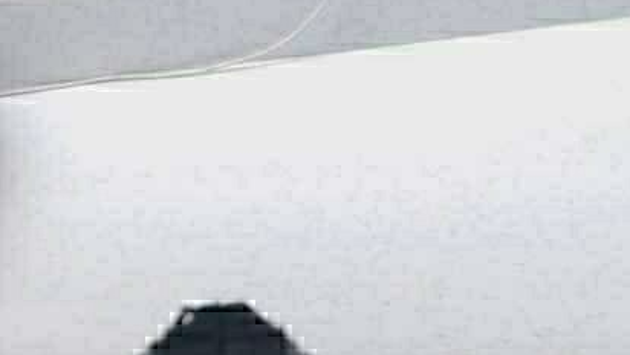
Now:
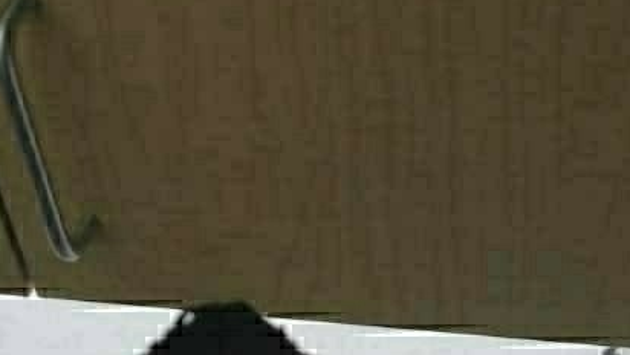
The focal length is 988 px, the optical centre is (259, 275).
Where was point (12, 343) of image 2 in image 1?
[85, 144]
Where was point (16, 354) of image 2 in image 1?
[89, 153]
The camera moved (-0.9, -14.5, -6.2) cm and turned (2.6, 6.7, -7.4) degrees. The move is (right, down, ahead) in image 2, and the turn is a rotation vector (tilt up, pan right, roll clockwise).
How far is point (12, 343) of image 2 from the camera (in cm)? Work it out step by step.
In image 1: (85, 144)
Lens distortion: small
Corrected for the turn = (85, 144) rotated by (-2.6, -6.7, 7.4) degrees = (-19, 157)
Disparity in y = 157 - 343 = -186 px
Pixels from centre = 157 - 275 = -118 px
Depth = (focal length * move down - pixels from centre * move ahead) / disparity = (988 * (-14.5) - (-118) * (-6.2)) / (-186) = (-14326 - 731.6) / (-186) = -15057.6 / (-186) = 81.0 cm
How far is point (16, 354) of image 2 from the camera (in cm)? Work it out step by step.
In image 1: (89, 153)
Lens distortion: small
Corrected for the turn = (89, 153) rotated by (-2.6, -6.7, 7.4) degrees = (-17, 167)
Disparity in y = 167 - 354 = -187 px
Pixels from centre = 167 - 275 = -108 px
Depth = (focal length * move down - pixels from centre * move ahead) / disparity = (988 * (-14.5) - (-108) * (-6.2)) / (-187) = (-14326 - 669.6) / (-187) = -14995.6 / (-187) = 80.2 cm
